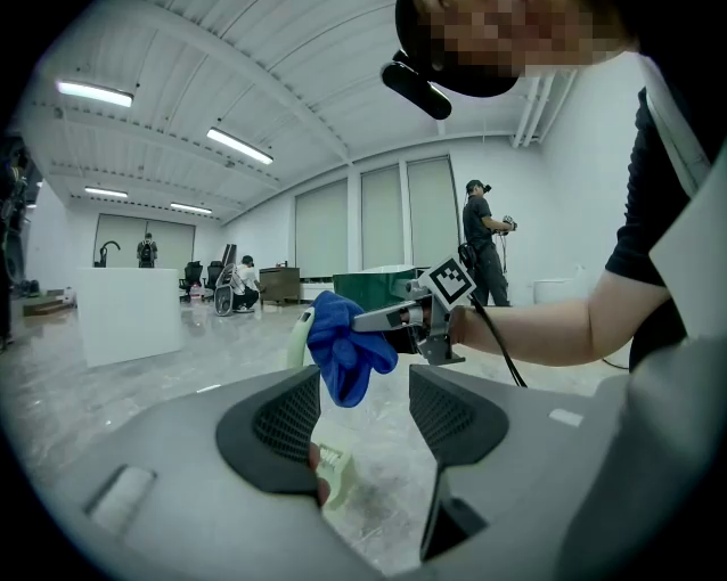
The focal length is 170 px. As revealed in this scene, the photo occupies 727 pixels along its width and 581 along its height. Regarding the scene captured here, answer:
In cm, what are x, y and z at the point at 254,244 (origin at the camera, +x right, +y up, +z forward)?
(-297.3, 124.2, 414.8)

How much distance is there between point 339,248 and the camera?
10.461ft

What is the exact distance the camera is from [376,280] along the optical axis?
1327mm

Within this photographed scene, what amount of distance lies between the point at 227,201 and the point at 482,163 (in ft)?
19.493

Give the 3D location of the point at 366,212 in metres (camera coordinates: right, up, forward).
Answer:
(0.048, 1.404, 2.906)

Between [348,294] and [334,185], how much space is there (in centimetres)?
286.7

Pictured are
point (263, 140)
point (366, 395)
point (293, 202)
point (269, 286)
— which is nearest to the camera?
point (366, 395)

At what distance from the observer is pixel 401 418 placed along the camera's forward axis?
47.8 centimetres

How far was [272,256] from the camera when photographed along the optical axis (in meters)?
3.828

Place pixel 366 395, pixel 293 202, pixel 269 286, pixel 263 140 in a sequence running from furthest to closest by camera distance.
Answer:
pixel 293 202, pixel 269 286, pixel 263 140, pixel 366 395

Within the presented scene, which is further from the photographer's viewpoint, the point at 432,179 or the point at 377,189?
the point at 377,189

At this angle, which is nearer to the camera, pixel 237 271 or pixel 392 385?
pixel 392 385

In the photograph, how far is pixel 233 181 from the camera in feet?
9.824

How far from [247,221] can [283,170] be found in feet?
7.368

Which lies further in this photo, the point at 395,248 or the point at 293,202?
the point at 293,202

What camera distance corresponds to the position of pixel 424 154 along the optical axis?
7.494ft

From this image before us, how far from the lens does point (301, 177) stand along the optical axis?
310.6 centimetres

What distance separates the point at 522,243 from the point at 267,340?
319.3cm

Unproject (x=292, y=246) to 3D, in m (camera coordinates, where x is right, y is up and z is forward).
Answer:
(-1.598, 0.978, 3.619)

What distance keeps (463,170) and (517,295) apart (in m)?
2.021

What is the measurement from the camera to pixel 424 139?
80.73 inches

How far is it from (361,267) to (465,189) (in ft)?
6.817

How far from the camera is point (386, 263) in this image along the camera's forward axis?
2.814 meters
